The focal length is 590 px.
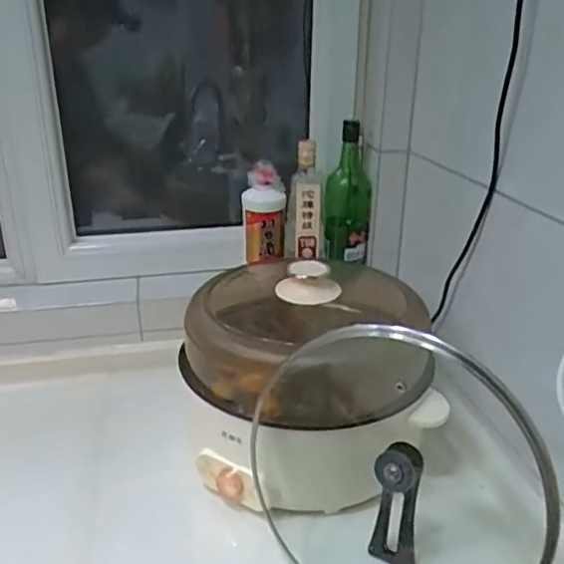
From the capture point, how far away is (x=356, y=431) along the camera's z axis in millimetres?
673

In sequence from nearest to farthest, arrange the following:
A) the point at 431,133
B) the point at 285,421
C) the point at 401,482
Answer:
the point at 401,482
the point at 285,421
the point at 431,133

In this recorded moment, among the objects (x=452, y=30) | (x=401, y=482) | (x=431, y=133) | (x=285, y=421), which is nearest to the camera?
(x=401, y=482)

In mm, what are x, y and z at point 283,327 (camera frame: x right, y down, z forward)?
(2, 71, 927)

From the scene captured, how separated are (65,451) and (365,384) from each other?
502 millimetres

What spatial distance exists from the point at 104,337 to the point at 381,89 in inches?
25.01

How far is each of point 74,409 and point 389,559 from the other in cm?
57.9

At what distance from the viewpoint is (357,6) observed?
3.372 feet

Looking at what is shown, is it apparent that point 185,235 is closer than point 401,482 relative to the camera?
No

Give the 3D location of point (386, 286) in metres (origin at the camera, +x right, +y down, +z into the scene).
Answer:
(0.171, 0.007, 0.964)

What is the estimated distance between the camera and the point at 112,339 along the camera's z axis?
102.3cm

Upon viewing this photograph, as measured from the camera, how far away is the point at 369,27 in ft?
3.288

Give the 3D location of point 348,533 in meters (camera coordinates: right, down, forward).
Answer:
(0.080, 0.306, 0.715)

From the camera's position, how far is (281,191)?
3.429ft

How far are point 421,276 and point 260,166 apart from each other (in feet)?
1.137

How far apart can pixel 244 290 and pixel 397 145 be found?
1.176 feet

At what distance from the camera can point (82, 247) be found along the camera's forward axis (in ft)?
3.368

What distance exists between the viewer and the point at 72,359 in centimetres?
100.8

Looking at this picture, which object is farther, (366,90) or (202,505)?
(366,90)

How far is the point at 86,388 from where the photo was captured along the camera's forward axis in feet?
3.306

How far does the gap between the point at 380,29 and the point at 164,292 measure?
0.594 meters

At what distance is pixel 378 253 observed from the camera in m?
1.080

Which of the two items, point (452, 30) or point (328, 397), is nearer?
point (328, 397)
